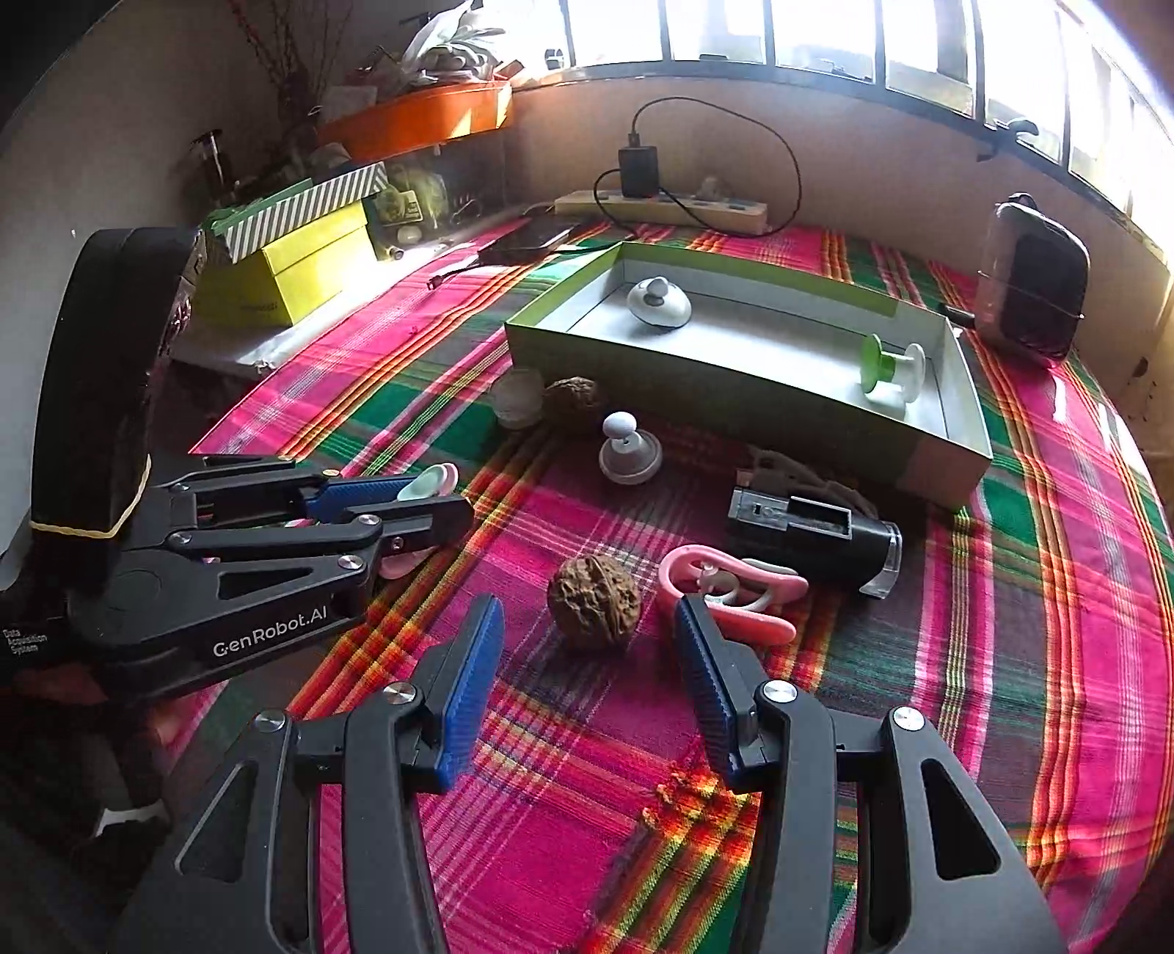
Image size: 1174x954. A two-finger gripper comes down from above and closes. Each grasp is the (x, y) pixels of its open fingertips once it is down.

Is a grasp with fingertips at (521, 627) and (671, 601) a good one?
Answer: No

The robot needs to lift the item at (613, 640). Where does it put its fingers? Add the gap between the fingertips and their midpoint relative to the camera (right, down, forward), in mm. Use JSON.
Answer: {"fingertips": [[594, 535], [601, 708]], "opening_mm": 64, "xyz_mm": [5, 39, 143]}

